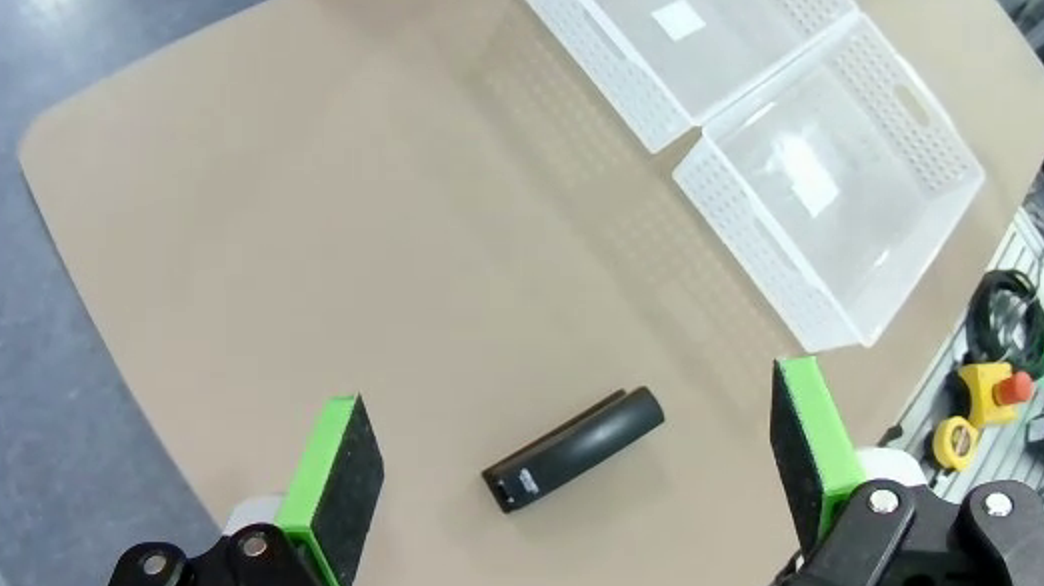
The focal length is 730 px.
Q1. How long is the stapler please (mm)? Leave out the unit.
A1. 121

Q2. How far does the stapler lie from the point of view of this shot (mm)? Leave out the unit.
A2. 436

